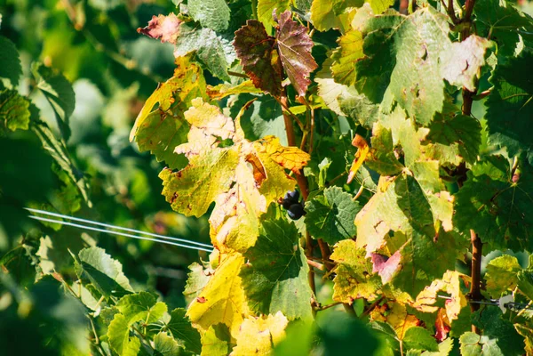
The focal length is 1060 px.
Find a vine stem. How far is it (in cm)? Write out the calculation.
Position in the image: (475, 274)
Opposite edges: (474, 231), (475, 332)
Apparent size = sqrt((475 - 474)^2 + (332 - 231)^2) = 101 px
Real size ≈ 11.5 cm
Distance = focal length * real size / apparent size = 1060 * 11.5 / 101 = 120.7 cm
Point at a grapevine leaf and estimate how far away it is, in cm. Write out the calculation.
Position in the image: (402, 60)
Opposite edges: (333, 53), (477, 68)
Apparent size = sqrt((477 - 333)^2 + (68 - 53)^2) = 145 px
Real size ≈ 14.7 cm
Distance = focal length * real size / apparent size = 1060 * 14.7 / 145 = 107.5 cm
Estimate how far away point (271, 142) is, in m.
1.18
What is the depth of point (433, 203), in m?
1.08
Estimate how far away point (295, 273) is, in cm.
120.0
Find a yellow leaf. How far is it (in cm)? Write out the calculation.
Position in the image: (221, 297)
Opposite edges: (202, 332), (239, 254)
Apparent size = sqrt((239 - 202)^2 + (332 - 254)^2) = 86 px
Real size ≈ 10.0 cm
Distance = focal length * real size / apparent size = 1060 * 10.0 / 86 = 123.3 cm
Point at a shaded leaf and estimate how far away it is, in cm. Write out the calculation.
Position in the image: (277, 272)
Opposite edges: (271, 221), (287, 318)
Apparent size = sqrt((287 - 271)^2 + (318 - 221)^2) = 98 px
Real size ≈ 11.1 cm
Distance = focal length * real size / apparent size = 1060 * 11.1 / 98 = 120.1 cm
